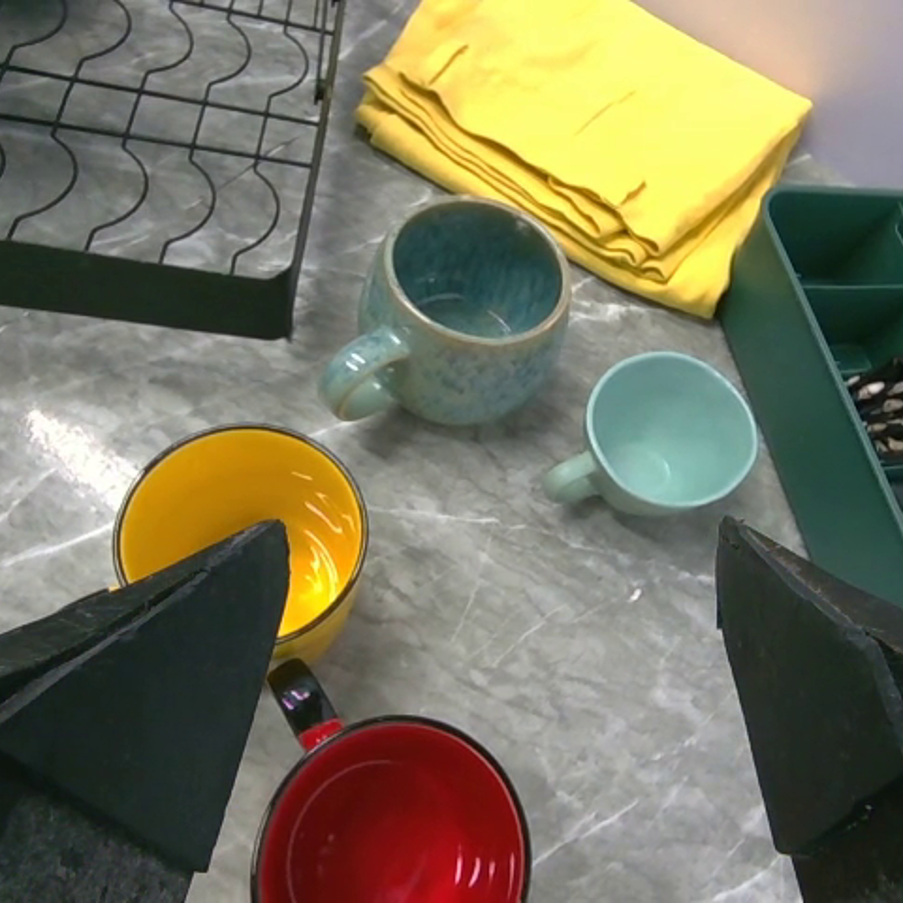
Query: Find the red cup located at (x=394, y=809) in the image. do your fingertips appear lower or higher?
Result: higher
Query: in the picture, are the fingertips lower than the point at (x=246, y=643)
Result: no
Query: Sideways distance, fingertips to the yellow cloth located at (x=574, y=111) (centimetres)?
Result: 3.7 centimetres to the right
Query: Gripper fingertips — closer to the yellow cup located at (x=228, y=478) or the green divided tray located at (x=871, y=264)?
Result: the yellow cup
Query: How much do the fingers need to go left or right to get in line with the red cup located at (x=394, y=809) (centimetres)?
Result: 4.9 centimetres to the left
